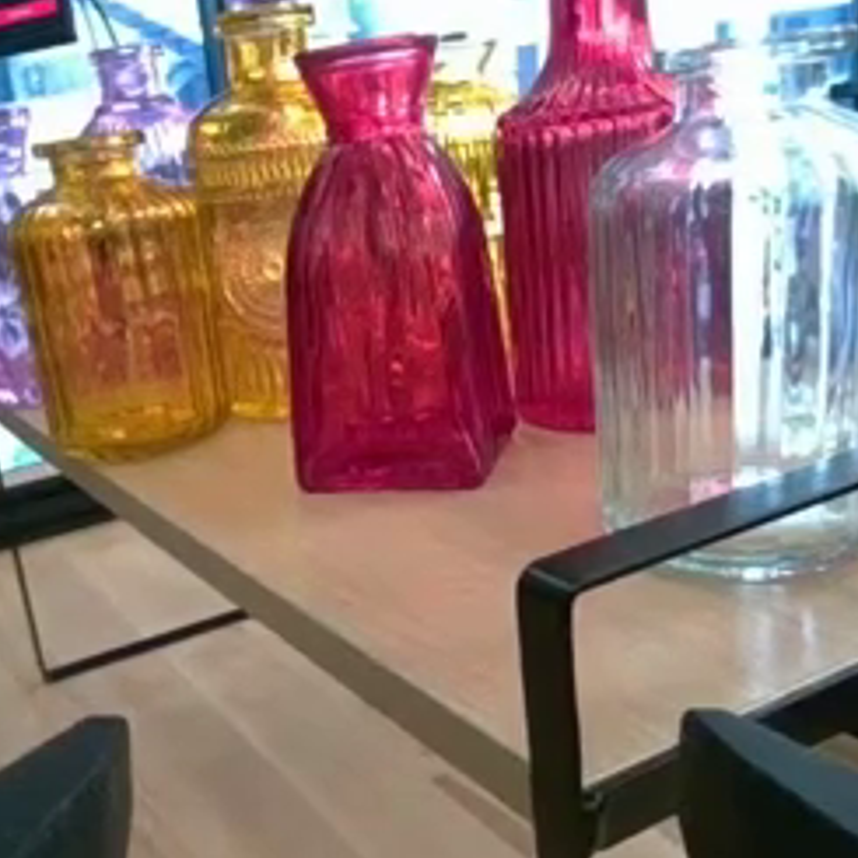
Question: Quick check: width of the red vase at pixel x=400, y=404 in cm? A rough figure will do. Use a full sentence.
Answer: The breadth of the red vase at pixel x=400, y=404 is about 5 cm.

Question: Quick check: width of the yellow vase at pixel x=106, y=236 in cm? A rough figure will do. Use a full sentence.
Answer: The breadth of the yellow vase at pixel x=106, y=236 is about 6 cm.

Question: Length of the red vase at pixel x=400, y=404 (longest side) in cm? A rough figure will do. Use a full sentence.
Answer: Lengthwise, the red vase at pixel x=400, y=404 comes in at around 11 cm.

Question: Longest visible extent of the yellow vase at pixel x=106, y=236 in cm? A rough figure will do. Use a full sentence.
Answer: The estimate for the length of the yellow vase at pixel x=106, y=236 is 10 cm.

